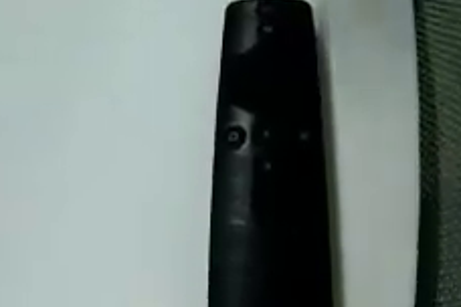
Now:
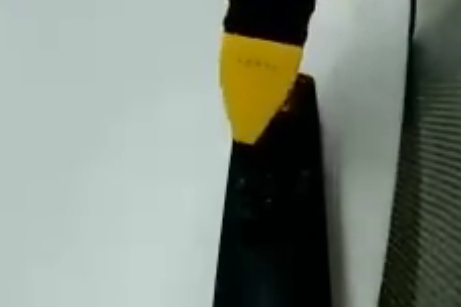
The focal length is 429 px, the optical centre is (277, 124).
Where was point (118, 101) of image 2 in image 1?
[95, 31]
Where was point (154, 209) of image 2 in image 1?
[163, 155]
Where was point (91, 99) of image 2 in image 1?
[65, 33]
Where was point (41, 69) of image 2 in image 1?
[1, 6]
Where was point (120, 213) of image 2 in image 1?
[127, 166]
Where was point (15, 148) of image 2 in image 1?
out of view
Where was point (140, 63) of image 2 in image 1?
out of view
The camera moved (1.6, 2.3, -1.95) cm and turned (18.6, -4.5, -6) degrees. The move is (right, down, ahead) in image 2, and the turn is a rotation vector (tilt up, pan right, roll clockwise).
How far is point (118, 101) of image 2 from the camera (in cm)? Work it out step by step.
In image 1: (95, 31)
Lens distortion: too large to triangulate
Estimated depth ≈ 22.1 cm
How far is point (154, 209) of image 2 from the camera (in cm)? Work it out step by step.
In image 1: (163, 155)
Lens distortion: too large to triangulate
Estimated depth ≈ 16.8 cm
